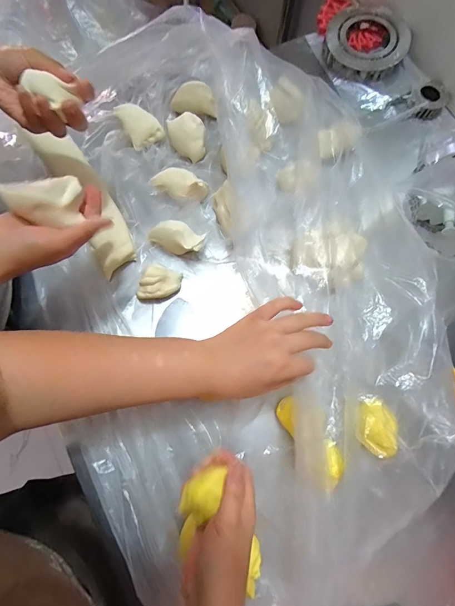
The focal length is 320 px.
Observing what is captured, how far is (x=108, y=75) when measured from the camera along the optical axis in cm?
51.8

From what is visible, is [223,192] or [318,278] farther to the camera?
[223,192]

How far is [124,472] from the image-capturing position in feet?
1.309

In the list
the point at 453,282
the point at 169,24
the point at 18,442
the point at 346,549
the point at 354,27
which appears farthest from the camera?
the point at 18,442

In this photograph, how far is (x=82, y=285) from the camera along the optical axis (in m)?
0.471

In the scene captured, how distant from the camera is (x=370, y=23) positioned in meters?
0.576

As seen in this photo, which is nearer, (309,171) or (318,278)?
(318,278)

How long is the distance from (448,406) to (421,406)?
0.084 ft

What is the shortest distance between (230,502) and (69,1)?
1087 millimetres

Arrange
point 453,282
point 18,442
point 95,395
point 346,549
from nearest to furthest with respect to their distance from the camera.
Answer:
point 95,395 → point 346,549 → point 453,282 → point 18,442

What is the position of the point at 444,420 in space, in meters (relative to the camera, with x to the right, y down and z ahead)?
(0.239, 0.129, 0.348)

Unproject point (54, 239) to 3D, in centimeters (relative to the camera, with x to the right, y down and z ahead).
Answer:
(-16.4, -6.1, 30.1)

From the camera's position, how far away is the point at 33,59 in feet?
1.092

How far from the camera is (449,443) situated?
1.100 feet

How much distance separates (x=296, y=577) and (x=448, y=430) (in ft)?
0.810

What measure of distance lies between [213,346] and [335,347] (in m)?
0.182

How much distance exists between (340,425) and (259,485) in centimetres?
12.7

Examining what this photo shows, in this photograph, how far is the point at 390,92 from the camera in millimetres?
554

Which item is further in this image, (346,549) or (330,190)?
(330,190)

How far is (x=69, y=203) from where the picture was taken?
1.074 ft

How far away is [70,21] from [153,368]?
90.7cm

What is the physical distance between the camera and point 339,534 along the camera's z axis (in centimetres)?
37.9

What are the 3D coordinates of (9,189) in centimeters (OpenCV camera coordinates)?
(-21.0, -11.0, 30.5)
